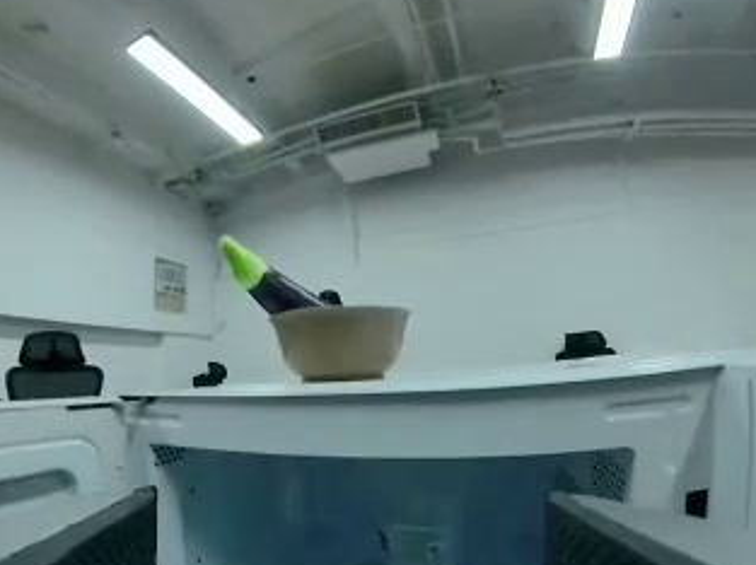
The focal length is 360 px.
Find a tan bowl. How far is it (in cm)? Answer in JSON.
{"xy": [324, 341], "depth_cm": 28.2}
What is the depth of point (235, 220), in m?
4.520
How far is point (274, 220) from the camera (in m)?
4.305
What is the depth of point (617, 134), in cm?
250.7
